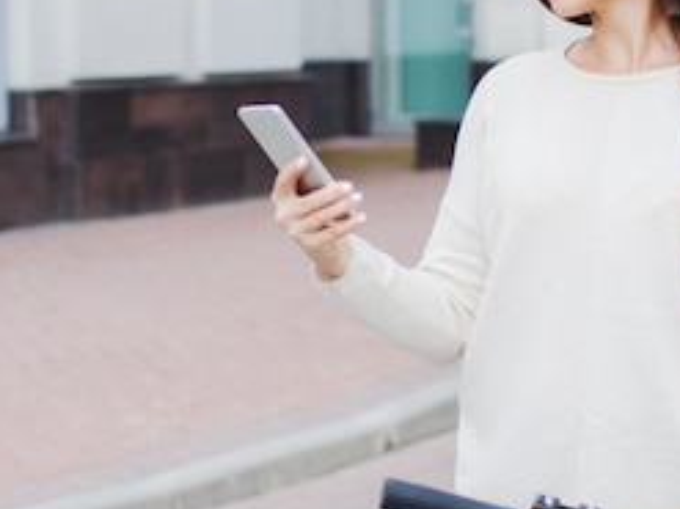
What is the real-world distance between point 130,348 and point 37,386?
3.22 ft

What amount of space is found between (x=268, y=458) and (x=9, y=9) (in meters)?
7.72

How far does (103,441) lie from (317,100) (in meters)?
14.9

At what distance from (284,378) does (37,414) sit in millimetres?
1208

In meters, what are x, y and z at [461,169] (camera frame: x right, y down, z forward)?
(0.16, -0.11, 2.98)

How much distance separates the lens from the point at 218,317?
35.2 feet

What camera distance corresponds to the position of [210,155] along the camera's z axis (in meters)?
16.1

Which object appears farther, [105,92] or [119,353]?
[105,92]

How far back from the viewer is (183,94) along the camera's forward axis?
620 inches

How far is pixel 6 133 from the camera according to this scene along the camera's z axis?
14.6 meters

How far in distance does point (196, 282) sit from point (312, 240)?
9283mm

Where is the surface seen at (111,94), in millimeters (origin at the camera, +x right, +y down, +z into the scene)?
(-1524, -1065, 15077)

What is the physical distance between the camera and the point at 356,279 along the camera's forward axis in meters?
2.82

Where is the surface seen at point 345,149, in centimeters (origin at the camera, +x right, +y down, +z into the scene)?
(5, -98, 2129)

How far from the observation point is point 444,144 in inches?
747

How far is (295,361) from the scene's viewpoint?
31.2 ft

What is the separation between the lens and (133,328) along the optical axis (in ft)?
34.0

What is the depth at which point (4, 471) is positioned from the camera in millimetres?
7365

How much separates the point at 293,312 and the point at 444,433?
2.32m
